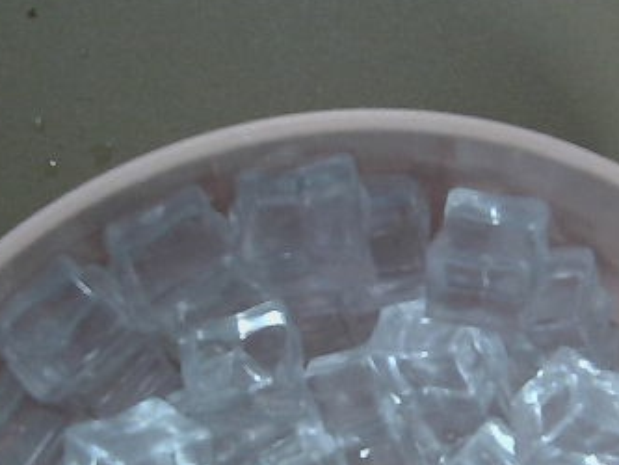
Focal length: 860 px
Need depth of the spot at pixel [132, 330] from the camera. Report lengths in centimeters. 17.5
Need depth of the spot at pixel [227, 246] from the camera. Report lengths in centimeters. 17.1
Need depth of the spot at pixel [495, 207] from the camera. Report lengths in centimeters. 17.3
Need depth of the spot at pixel [562, 391] from the camera. Report lengths in centimeters. 18.4
